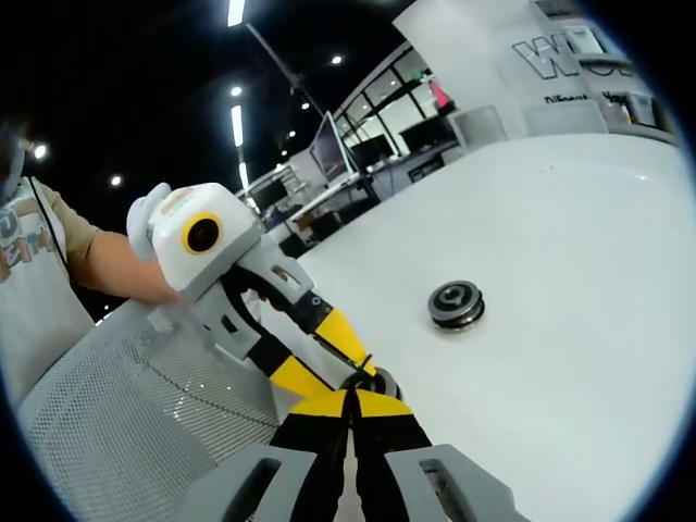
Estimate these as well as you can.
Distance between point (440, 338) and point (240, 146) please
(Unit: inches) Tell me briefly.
The distance is about 147.3 inches.
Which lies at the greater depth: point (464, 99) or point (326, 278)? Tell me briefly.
Probably point (464, 99).
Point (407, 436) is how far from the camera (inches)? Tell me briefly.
The depth is 2.4 inches.
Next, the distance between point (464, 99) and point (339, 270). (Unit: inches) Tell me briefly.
approx 84.6 inches
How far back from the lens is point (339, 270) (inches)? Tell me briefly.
It's roughly 14.7 inches from the lens.
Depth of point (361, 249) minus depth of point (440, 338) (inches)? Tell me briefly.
Looks like 9.8 inches.
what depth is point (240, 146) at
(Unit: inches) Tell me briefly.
110.0 inches or so.
